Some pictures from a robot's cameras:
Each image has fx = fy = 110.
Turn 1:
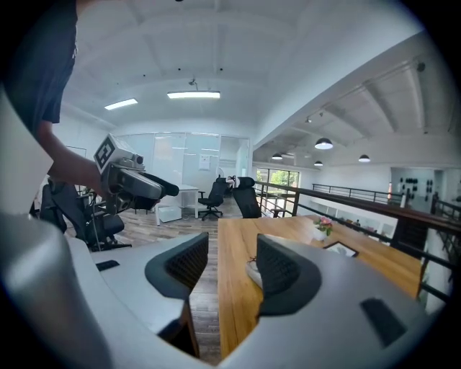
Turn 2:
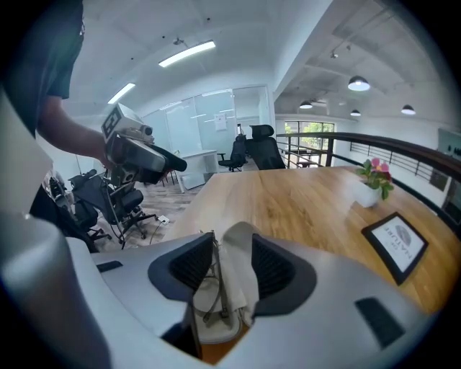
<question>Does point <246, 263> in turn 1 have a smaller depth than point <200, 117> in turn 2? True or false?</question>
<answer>true</answer>
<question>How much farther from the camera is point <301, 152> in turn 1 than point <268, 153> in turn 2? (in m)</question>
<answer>4.46 metres</answer>
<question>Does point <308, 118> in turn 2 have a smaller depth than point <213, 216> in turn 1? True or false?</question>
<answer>false</answer>
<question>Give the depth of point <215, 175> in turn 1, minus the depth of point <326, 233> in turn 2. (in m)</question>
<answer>3.13 metres</answer>
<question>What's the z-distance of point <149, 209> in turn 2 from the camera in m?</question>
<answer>approx. 1.74 metres</answer>
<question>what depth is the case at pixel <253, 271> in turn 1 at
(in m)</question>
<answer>approx. 0.30 metres</answer>
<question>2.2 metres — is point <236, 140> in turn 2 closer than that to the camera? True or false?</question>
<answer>false</answer>
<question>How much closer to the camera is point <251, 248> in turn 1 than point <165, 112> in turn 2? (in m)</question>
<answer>2.33 metres</answer>
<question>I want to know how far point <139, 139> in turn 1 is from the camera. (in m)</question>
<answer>approx. 2.90 metres</answer>
